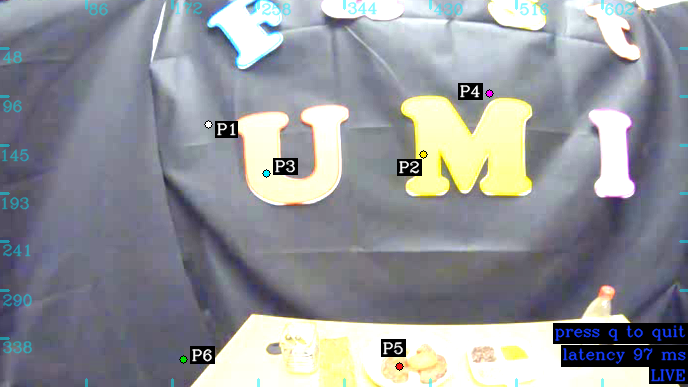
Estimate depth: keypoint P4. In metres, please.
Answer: 0.788
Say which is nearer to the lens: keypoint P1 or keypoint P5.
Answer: keypoint P5
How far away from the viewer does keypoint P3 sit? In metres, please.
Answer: 0.893
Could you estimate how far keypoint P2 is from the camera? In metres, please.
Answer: 0.844
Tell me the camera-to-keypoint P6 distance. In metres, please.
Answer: 0.818
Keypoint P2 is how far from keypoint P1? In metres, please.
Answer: 0.626
